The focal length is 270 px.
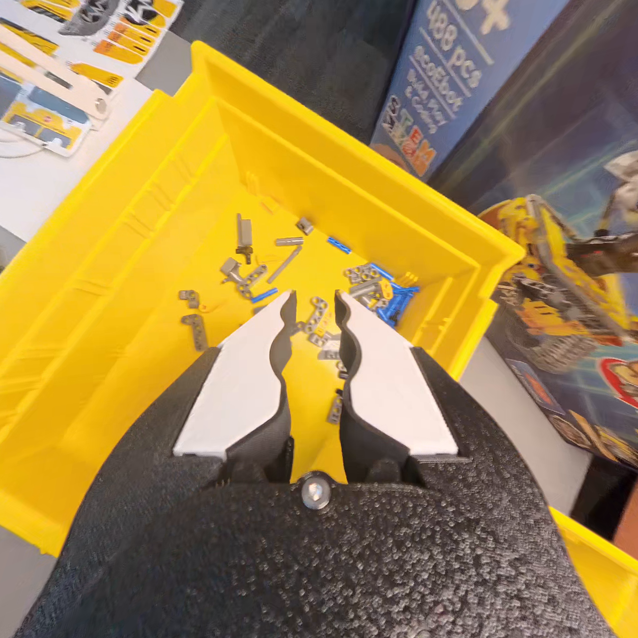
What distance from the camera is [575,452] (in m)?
0.245

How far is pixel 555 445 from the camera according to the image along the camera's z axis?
24.5 centimetres

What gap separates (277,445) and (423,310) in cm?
16.8

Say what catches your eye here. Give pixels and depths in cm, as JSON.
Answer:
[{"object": "yellow plastic bin", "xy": [310, 138], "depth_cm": 15.4}, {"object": "light grey perforated beam", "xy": [314, 320], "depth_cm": 23.0}]

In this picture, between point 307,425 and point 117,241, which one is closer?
point 117,241

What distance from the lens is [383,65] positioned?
1032mm

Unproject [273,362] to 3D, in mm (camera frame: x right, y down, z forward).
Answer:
(-15, 14, 89)

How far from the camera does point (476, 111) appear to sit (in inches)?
5.04

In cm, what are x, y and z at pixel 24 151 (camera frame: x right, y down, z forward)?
(-24.6, -14.0, 22.3)

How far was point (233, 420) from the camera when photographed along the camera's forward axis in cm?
6.9

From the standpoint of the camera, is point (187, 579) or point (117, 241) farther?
point (117, 241)

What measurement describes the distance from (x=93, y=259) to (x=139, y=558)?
0.539 ft

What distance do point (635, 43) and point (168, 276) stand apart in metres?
0.259

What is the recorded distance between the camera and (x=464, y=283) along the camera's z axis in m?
0.176

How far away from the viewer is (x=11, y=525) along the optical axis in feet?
0.523

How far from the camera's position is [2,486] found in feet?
0.544

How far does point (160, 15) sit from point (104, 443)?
1.268ft

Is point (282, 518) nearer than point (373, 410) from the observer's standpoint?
Yes
